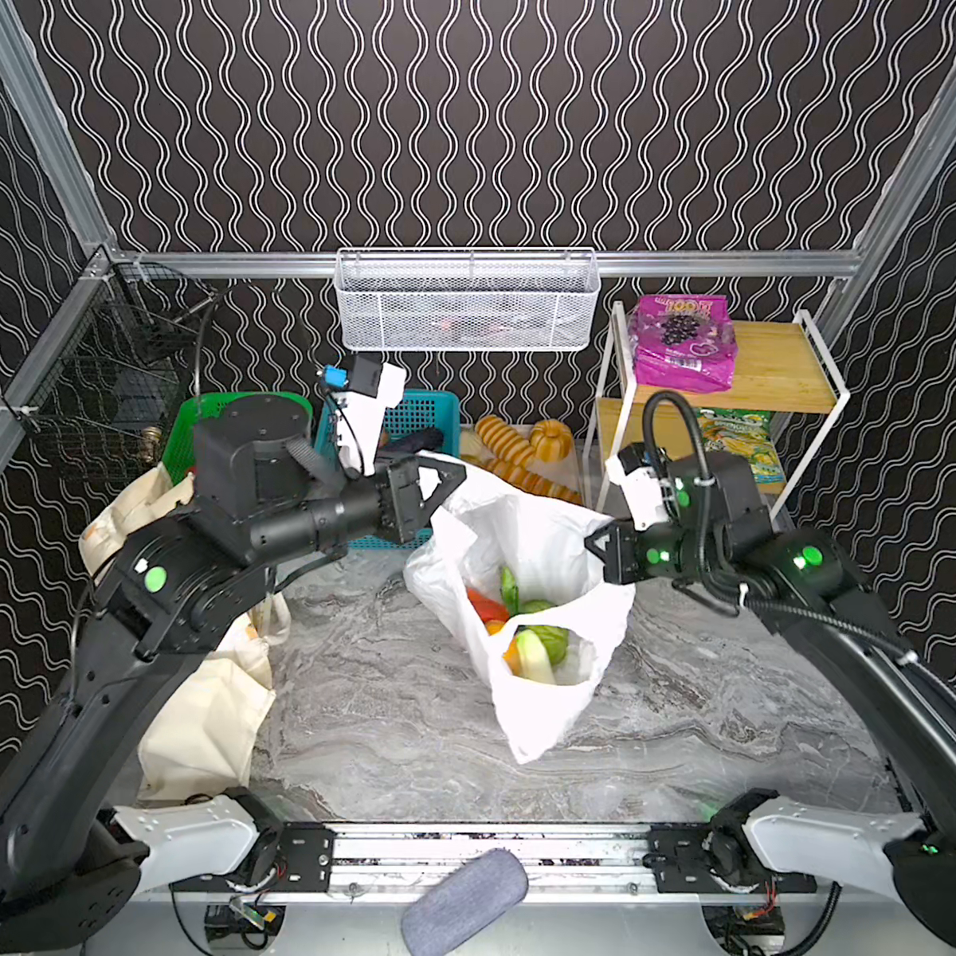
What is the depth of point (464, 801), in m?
0.808
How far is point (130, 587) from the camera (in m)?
0.376
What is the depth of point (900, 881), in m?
0.456
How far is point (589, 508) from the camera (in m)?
0.657
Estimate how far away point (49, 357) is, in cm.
77.8
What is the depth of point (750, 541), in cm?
52.3
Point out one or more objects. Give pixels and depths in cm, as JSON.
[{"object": "left purple snack bag", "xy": [688, 344], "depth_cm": 81.6}, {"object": "grey cloth pad", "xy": [491, 882], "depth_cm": 71.9}, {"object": "pumpkin shaped bread", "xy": [552, 440], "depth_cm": 118.0}]
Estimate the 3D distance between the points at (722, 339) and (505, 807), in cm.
71.7
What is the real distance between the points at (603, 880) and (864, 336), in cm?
91.0
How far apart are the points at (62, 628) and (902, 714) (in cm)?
97.7
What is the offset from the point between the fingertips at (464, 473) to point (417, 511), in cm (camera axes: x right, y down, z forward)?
-4.0, 3.3, -4.0
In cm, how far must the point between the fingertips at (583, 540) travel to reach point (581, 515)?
7.1
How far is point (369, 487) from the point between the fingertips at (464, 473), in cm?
10.8
